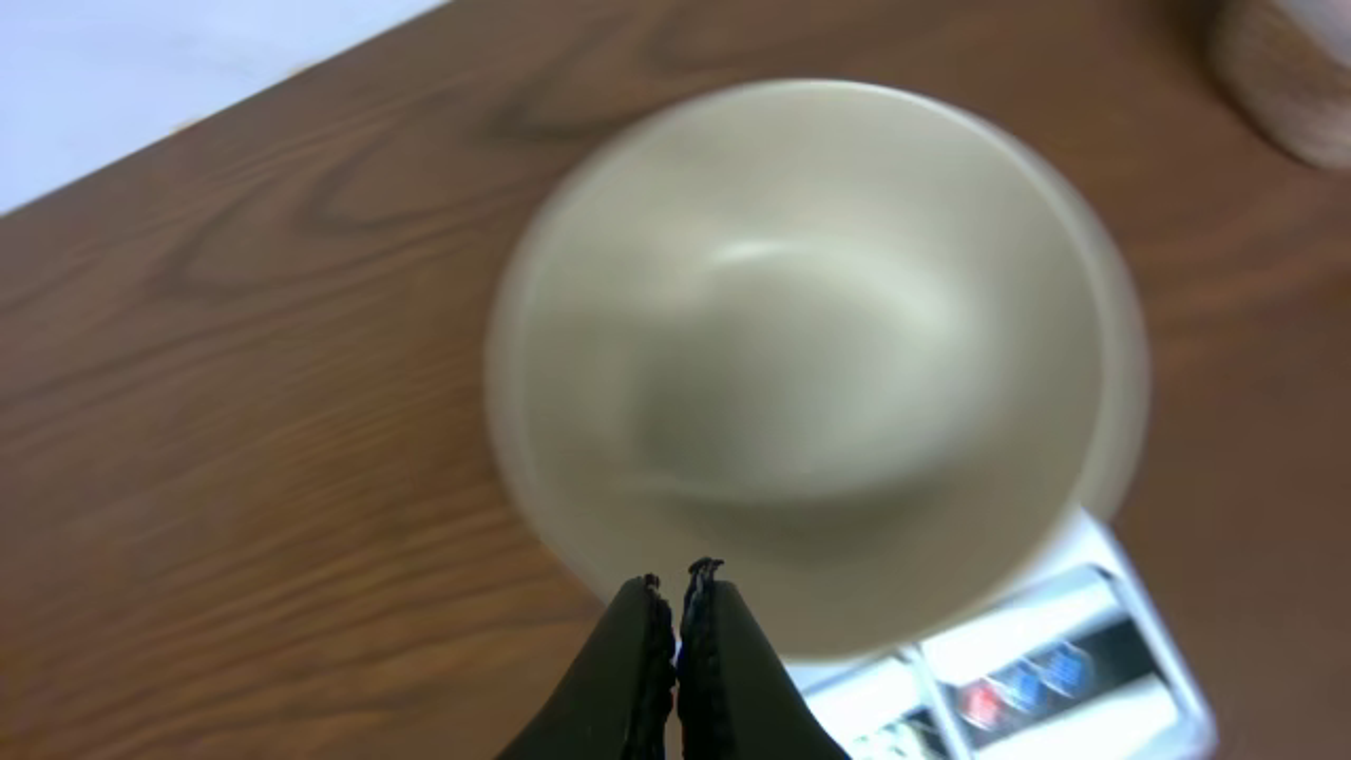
What would you say the width of the white bowl is?
Answer:
Roughly 16.7 centimeters.
Give me the direct distance from the white bowl near (817, 345) to the white scale near (1052, 678).
Answer:
Roughly 13.5 centimeters.
